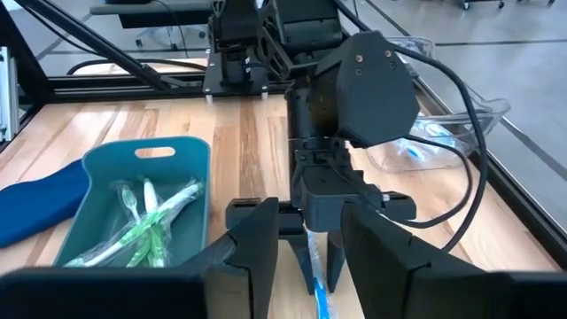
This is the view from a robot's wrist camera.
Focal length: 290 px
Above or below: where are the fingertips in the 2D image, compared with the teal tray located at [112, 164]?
The fingertips appear below the teal tray located at [112, 164] in the 2D image.
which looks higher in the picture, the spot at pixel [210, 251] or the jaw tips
The jaw tips are higher in the picture.
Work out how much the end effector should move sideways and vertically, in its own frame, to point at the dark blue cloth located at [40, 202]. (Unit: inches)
The sideways and vertical offset from the gripper's axis to the dark blue cloth located at [40, 202] is 12.5 in to the left and 4.7 in down.
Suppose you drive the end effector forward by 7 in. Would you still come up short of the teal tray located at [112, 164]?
Yep
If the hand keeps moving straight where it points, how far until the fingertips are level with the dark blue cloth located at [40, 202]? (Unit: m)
0.220 m more.
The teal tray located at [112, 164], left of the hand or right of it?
For the teal tray located at [112, 164], it's left.
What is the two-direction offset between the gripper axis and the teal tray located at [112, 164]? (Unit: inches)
The sideways and vertical offset from the gripper's axis to the teal tray located at [112, 164] is 8.6 in to the left and 2.8 in down.
